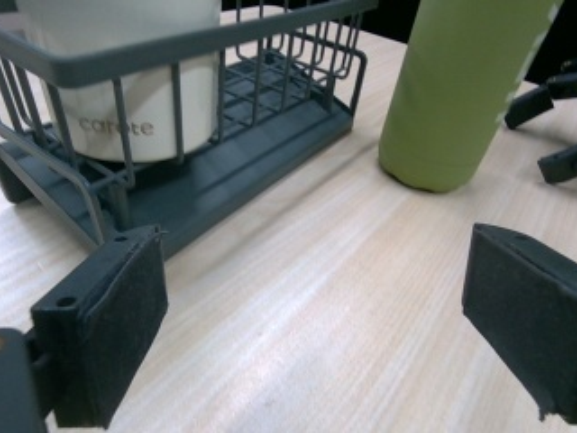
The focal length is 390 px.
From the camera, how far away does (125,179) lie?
0.166 meters

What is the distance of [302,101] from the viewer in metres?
0.298

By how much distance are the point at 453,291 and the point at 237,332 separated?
0.113m

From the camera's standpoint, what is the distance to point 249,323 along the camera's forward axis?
0.174 metres

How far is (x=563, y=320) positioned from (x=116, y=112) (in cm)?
15.5

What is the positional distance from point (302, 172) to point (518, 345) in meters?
0.204

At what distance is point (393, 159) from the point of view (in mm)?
267

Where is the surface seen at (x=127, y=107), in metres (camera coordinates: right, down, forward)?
(-0.063, -0.043, 0.152)

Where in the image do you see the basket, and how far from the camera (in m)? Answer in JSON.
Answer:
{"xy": [264, 136], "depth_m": 0.260}

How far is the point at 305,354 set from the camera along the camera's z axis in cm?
16.5

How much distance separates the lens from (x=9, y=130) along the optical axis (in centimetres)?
15.5

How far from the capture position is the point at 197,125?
0.590 feet

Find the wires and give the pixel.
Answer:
(119, 82)

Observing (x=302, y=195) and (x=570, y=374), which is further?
(x=302, y=195)

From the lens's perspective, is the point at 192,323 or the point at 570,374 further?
the point at 192,323

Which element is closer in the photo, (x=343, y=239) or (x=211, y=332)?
(x=211, y=332)

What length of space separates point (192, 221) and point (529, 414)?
170 mm

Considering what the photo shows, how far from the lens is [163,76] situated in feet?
0.498

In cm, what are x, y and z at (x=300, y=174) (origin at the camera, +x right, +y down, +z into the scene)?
(0.8, -2.9, 26.8)
